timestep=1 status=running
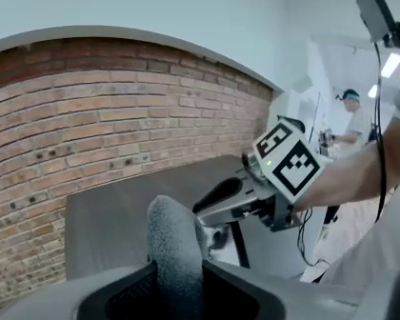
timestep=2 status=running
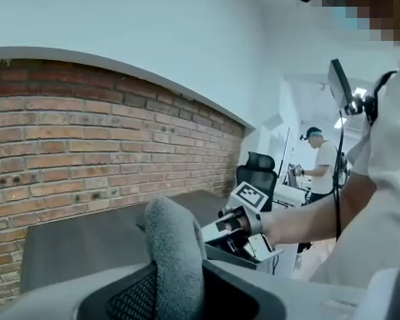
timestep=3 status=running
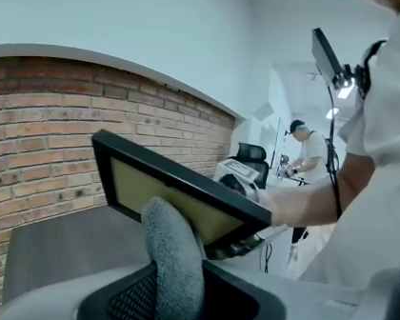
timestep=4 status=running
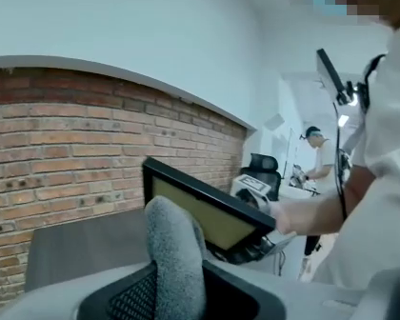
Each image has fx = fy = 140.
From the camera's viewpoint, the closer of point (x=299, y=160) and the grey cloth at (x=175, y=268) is the grey cloth at (x=175, y=268).
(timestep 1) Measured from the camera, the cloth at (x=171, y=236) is 9cm away.
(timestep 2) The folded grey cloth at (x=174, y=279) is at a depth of 7cm.
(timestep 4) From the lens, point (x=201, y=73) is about 89cm away.
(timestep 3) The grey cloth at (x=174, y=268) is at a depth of 7cm.
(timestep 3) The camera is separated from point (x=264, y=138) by 214cm.
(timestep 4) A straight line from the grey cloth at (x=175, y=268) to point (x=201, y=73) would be 102cm long.
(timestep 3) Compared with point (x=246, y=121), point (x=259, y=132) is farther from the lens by 27cm.
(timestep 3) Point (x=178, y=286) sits 7cm from the camera.
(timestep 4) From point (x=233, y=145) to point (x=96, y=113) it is 128cm.
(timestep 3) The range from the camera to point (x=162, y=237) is 9cm.
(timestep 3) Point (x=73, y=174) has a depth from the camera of 51cm.
